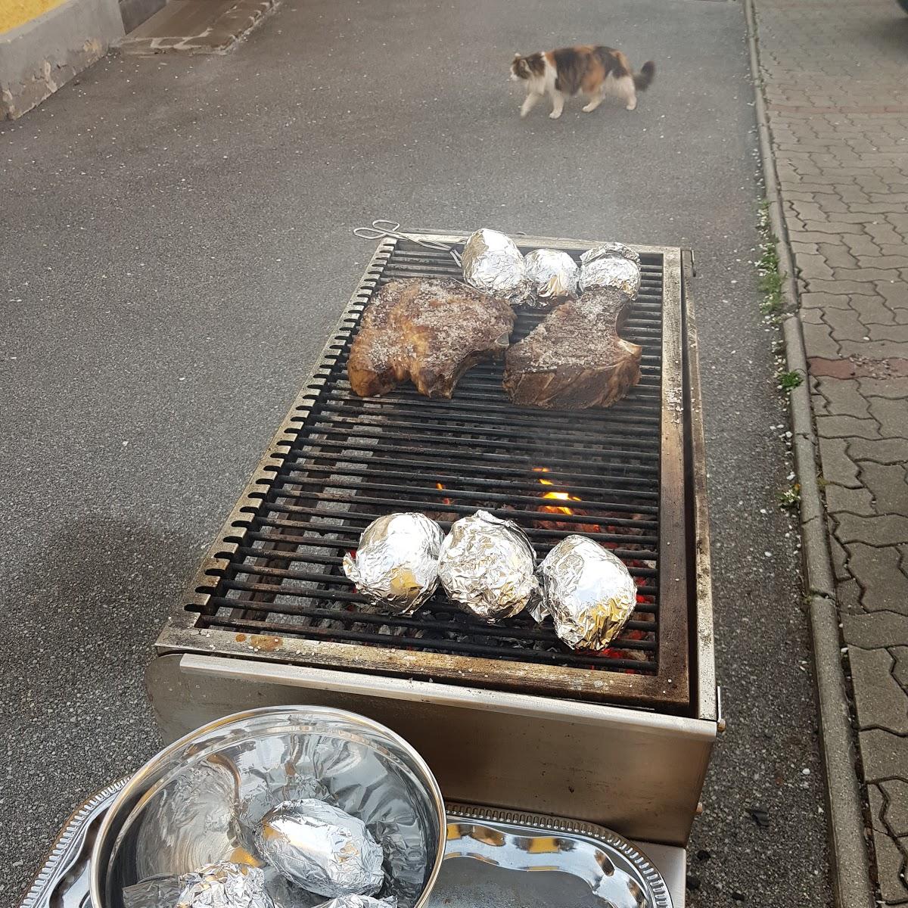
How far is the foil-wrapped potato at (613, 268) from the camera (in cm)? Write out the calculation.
Edges: (579, 271), (640, 271)
Physical span ≈ 8.9 cm
Apparent span = 640 − 579 = 61 px
Focal length ≈ 930 px
Distance from the camera = focal length × physical span / apparent span = 930 × 8.9 / 61 = 135.7 cm
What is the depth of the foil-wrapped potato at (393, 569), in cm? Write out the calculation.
Edges: (342, 563), (438, 563)
Physical span ≈ 9.8 cm
Apparent span = 438 − 342 = 96 px
Distance from the camera = focal length × physical span / apparent span = 930 × 9.8 / 96 = 94.9 cm
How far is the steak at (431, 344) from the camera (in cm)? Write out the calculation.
Edges: (352, 342), (510, 341)
Physical span ≈ 20.8 cm
Apparent span = √((510 − 352)² + (342 − 341)²) = 158 px
Distance from the camera = focal length × physical span / apparent span = 930 × 20.8 / 158 = 122.4 cm
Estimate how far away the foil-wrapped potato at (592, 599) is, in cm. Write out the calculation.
Edges: (585, 536), (585, 650)
Physical span ≈ 11.2 cm
Apparent span = 650 − 536 = 114 px
Distance from the camera = focal length × physical span / apparent span = 930 × 11.2 / 114 = 91.4 cm
